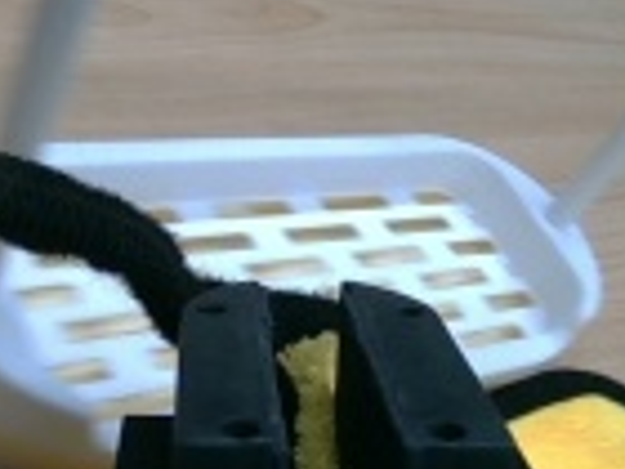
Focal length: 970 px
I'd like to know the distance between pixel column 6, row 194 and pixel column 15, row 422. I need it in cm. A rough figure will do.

roughly 8 cm

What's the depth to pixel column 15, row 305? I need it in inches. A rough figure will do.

roughly 6 in

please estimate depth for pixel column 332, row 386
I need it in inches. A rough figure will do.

roughly 4 in

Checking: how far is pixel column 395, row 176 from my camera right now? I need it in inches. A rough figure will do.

roughly 10 in

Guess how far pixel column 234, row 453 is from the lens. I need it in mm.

roughly 77 mm

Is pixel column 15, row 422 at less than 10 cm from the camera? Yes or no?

no

